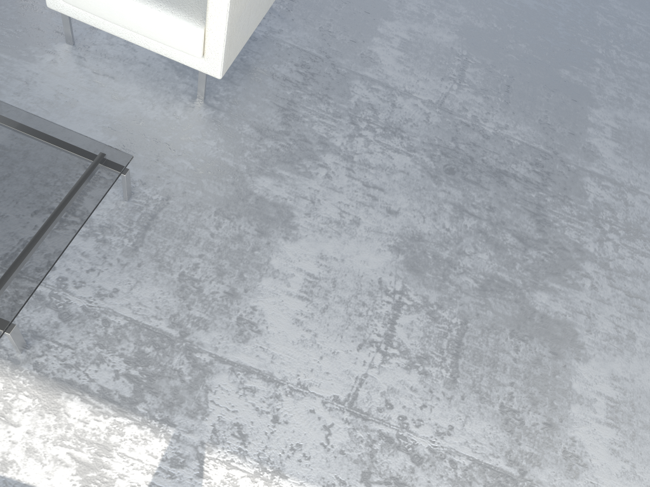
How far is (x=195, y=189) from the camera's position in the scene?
2.13m

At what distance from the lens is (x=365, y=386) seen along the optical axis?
1.88 meters

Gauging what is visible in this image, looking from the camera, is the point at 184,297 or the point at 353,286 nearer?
the point at 184,297

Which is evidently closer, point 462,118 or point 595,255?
point 595,255

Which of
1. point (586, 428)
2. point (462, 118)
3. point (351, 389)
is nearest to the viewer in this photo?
point (351, 389)

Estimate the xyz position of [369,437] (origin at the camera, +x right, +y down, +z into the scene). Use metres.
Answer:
(0.14, 0.62, 1.79)

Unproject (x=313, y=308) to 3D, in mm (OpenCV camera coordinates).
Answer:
(-39, 230, 1988)

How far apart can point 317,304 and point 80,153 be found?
0.95 m

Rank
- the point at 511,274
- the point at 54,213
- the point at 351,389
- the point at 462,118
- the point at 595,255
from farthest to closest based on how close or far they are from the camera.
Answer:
the point at 462,118 > the point at 595,255 > the point at 511,274 > the point at 351,389 > the point at 54,213

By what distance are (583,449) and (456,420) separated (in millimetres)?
471

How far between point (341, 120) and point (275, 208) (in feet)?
1.96

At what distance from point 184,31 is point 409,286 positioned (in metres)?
1.27

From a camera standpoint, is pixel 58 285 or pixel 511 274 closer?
pixel 58 285

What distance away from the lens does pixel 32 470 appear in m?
1.53

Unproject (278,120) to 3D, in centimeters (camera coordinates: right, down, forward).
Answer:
(-20, -53, 242)

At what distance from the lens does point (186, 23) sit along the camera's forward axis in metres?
2.07

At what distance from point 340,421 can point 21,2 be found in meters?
2.20

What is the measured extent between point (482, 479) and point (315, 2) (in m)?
2.37

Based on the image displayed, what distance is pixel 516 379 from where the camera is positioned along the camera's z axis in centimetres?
203

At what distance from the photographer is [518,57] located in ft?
10.2

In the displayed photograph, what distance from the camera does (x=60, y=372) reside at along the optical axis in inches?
66.0

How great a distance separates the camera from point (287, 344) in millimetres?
1895

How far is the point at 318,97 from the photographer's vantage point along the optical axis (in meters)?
2.56
